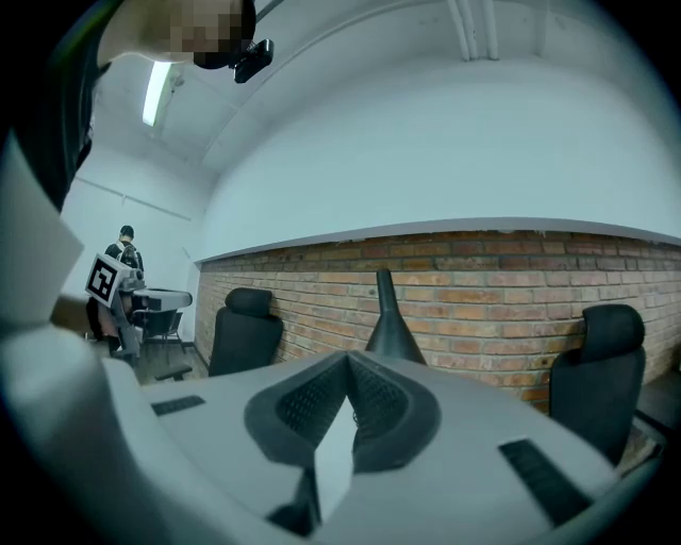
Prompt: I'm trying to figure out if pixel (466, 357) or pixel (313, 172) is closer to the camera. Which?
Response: pixel (466, 357)

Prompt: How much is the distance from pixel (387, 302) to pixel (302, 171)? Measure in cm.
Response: 93.9 centimeters

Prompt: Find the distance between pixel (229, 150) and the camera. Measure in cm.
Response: 200.0 centimeters

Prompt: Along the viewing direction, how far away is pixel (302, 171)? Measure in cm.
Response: 89.1 centimeters

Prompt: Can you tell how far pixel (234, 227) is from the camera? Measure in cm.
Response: 128.9 centimeters

